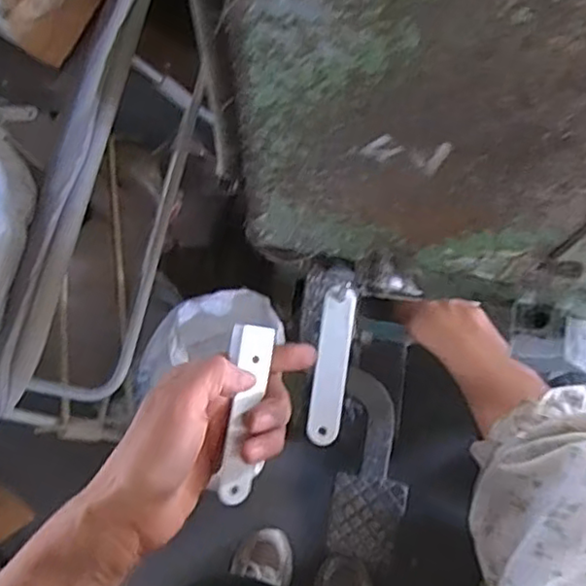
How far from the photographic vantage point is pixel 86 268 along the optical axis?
51.28 inches

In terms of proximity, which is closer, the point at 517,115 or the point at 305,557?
the point at 517,115

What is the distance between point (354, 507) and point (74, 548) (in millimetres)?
984

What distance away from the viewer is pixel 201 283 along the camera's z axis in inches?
55.25

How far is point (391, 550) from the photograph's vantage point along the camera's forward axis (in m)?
1.23

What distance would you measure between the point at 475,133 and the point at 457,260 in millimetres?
65

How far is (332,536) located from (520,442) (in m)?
0.94

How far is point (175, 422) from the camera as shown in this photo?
12.42 inches

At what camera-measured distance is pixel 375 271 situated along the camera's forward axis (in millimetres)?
209

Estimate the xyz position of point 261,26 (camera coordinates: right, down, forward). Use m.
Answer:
(-0.005, -0.042, 0.099)

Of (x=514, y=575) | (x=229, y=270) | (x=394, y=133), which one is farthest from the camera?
(x=229, y=270)

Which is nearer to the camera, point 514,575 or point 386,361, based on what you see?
point 514,575

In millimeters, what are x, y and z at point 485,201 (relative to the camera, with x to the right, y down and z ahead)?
(43, -21, 146)

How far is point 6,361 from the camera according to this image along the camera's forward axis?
52.9cm

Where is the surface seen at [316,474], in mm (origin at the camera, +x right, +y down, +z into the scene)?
(44, 349, 1270)

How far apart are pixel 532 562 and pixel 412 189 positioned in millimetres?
261

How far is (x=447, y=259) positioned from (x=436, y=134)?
0.06 metres

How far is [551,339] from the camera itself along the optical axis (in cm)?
22.5

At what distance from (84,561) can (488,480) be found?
0.738 feet

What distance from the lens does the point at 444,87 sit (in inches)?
4.28

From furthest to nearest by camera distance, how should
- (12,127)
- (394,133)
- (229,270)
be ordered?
(229,270), (12,127), (394,133)

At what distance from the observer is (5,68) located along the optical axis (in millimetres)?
789

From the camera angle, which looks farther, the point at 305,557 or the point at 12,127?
the point at 305,557
